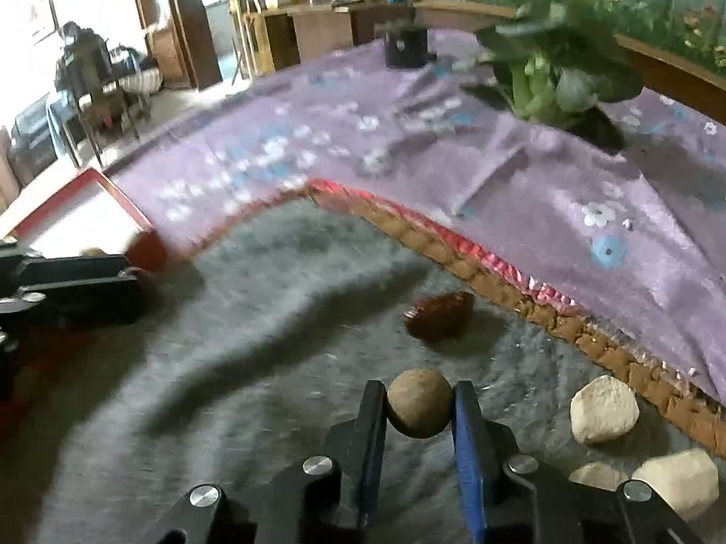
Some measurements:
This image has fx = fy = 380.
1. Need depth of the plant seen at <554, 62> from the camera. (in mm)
249 mm
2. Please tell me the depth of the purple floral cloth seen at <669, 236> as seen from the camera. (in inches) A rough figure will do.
7 in
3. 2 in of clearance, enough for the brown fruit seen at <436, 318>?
Yes
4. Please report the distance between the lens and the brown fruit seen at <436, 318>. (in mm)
158 mm
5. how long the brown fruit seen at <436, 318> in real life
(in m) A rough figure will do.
0.03 m
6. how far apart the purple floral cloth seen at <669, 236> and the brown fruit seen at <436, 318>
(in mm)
159 mm
